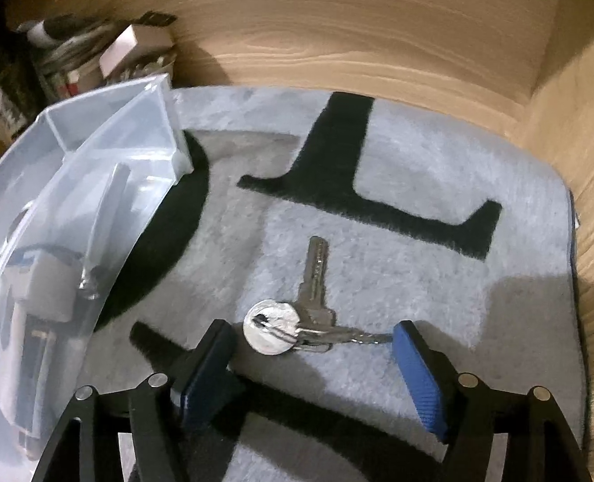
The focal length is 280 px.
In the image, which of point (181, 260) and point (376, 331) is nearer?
point (376, 331)

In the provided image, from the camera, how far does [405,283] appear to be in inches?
4.84

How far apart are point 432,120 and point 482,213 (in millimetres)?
99

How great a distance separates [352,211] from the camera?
0.15 m

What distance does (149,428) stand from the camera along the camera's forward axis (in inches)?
1.98

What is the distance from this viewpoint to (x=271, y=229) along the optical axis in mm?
144

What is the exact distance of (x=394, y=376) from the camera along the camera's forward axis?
0.322ft

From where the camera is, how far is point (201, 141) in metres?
0.19

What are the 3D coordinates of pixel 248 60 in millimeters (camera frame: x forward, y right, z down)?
(264, -58, -209)

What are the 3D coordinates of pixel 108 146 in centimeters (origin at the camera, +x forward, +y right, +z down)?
(10.6, -9.4, -4.8)

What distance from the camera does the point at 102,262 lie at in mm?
129

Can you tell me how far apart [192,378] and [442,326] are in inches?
4.16

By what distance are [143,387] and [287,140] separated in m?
0.17

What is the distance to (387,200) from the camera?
153 millimetres

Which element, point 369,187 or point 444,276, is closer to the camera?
point 444,276

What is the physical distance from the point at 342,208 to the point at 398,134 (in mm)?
88

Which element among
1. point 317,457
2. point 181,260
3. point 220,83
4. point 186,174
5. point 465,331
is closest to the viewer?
point 317,457

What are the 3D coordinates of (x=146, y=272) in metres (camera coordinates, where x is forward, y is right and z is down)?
(0.131, -0.081, 0.016)

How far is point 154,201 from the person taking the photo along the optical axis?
160 millimetres

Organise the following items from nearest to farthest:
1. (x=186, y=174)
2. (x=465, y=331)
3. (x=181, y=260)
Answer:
(x=465, y=331), (x=181, y=260), (x=186, y=174)

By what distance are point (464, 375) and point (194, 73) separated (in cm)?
38.3

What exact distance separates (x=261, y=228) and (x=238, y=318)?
0.162 ft
